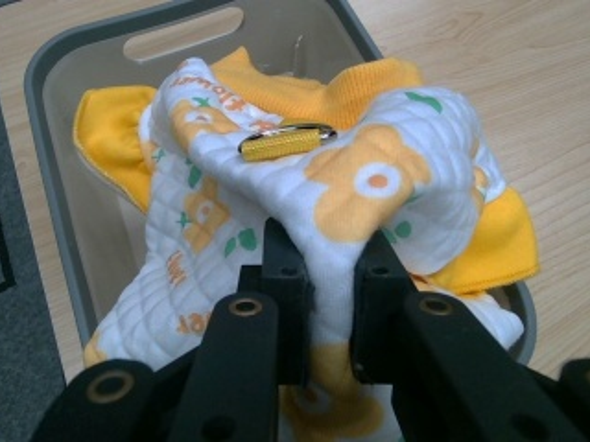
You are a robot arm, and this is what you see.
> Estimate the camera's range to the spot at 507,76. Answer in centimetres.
34.1 centimetres.
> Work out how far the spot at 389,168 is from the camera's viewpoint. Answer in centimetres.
9.3 centimetres.
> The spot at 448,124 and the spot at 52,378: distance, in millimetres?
930 millimetres.
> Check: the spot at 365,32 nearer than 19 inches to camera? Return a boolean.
True
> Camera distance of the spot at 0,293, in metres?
0.842 metres.
